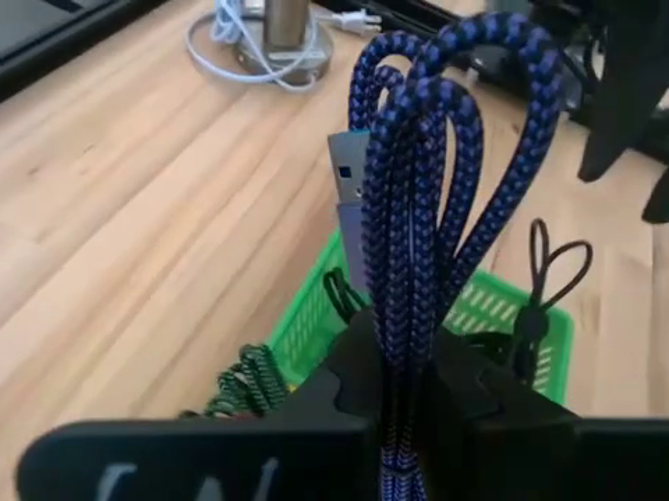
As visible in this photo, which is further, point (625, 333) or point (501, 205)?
point (625, 333)

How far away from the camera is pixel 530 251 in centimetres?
35.4

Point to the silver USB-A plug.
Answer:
(347, 173)

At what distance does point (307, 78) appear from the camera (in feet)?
1.388

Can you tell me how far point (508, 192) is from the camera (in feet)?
0.240

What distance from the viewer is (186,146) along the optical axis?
0.355m

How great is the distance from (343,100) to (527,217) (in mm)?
200

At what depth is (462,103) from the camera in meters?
0.069

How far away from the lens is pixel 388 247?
0.256 ft

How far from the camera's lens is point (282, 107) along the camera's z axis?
40.2cm

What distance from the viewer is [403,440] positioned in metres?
0.085

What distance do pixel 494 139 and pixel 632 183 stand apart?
5.99 inches

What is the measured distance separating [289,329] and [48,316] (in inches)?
5.67

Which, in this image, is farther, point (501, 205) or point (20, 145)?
point (20, 145)

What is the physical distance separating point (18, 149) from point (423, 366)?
35.2 centimetres

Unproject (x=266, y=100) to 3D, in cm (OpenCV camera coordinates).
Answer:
(-6.0, -13.3, 40.4)

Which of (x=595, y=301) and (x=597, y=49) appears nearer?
(x=595, y=301)

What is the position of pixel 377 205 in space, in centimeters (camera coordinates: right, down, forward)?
(0.7, -0.8, 7.5)
